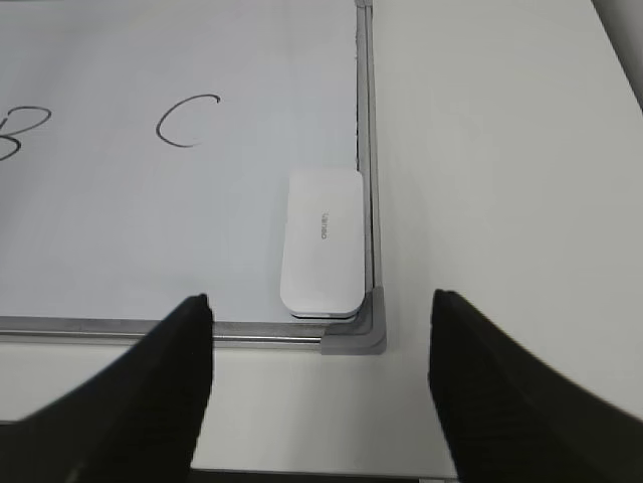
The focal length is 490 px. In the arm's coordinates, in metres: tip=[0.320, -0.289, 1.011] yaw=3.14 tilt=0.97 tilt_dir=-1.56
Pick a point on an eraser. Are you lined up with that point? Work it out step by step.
Eraser: at (322, 242)
Spot straight below the gripper: (319, 451)
Error right in the picture ≈ 0.005 m
Error up in the picture ≈ 0.144 m
Picture right, in the arm's axes = (cos(yaw), sin(yaw)) = (cos(3.14), sin(3.14)) = (-1.000, 0.002)
Picture up, in the arm's axes = (-sin(yaw), cos(yaw)) = (-0.002, -1.000)
Move = error right × picture right + error up × picture up = 0.005 × (-1.000, 0.002) + 0.144 × (-0.002, -1.000) = (-0.005, -0.144) m
New position = tip + move = (0.320, -0.289) + (-0.005, -0.144) = (0.315, -0.433) m
Distance to move = √((-0.005)² + (-0.144)²) = 0.144 m
Lined up (within 0.02 m)? 0.144 ≥ 0.02, so no
